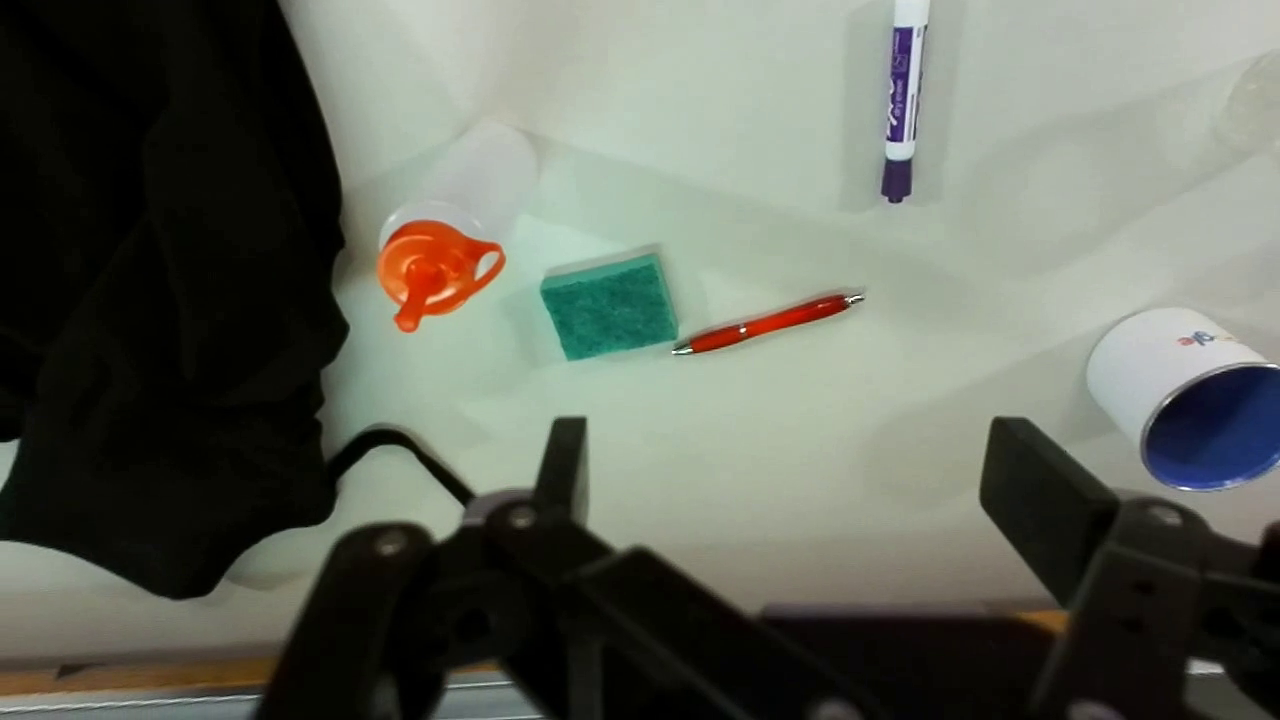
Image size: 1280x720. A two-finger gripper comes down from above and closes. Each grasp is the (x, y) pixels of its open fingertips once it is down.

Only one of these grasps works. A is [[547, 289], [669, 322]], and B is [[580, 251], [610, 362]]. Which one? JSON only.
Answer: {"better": "B", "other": "too_narrow"}

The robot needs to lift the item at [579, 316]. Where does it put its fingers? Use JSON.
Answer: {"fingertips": [[594, 252], [626, 354]]}

